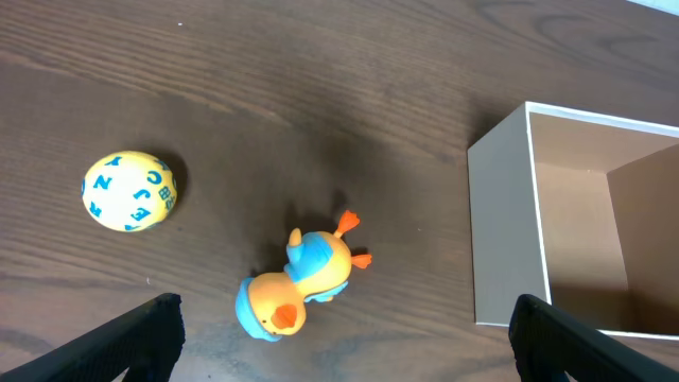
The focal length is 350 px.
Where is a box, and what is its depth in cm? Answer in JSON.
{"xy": [574, 169], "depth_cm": 40.3}
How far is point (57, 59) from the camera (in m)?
0.338
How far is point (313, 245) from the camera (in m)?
0.275
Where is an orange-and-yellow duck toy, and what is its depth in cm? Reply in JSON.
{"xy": [274, 293], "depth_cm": 26.0}
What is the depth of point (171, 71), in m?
0.356
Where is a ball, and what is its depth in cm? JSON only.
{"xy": [128, 192], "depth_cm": 25.3}
